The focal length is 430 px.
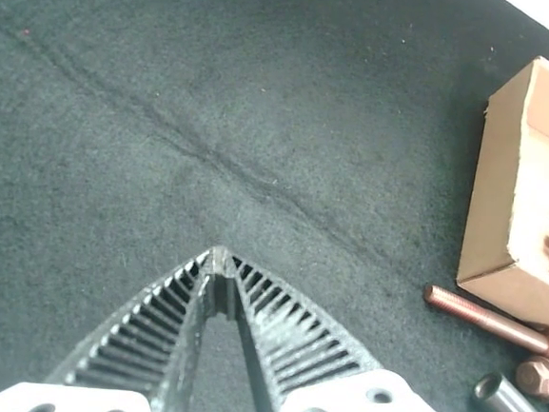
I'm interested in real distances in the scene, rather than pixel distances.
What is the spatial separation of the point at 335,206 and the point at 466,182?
0.093 metres

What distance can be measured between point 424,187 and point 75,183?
18.4 cm

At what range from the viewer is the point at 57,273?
171mm

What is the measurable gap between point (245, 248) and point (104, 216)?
6.4 centimetres

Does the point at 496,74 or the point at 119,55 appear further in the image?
the point at 496,74

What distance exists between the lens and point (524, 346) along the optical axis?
20.4cm

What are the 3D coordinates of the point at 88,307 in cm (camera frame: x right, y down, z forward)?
(-7.3, 4.0, 16.8)

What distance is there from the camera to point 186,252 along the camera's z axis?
0.624ft

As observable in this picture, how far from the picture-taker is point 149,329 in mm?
95

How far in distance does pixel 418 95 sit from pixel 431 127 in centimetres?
2.8

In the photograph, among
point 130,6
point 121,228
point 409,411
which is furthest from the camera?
point 130,6

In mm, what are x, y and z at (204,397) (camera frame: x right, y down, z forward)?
(-27, 72, 162)

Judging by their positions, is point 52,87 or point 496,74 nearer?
point 52,87

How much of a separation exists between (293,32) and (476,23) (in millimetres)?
174

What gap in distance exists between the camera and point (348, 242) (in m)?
0.215

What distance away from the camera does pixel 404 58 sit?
12.14 inches

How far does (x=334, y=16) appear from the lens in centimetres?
31.2

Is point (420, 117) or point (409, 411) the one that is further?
point (420, 117)

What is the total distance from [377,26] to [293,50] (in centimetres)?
8.1

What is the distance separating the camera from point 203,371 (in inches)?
6.58

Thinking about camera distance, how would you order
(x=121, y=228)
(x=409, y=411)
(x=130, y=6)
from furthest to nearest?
(x=130, y=6), (x=121, y=228), (x=409, y=411)

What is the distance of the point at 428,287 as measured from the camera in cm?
21.0

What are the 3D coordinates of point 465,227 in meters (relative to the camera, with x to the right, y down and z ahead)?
(0.107, 0.012, 0.243)
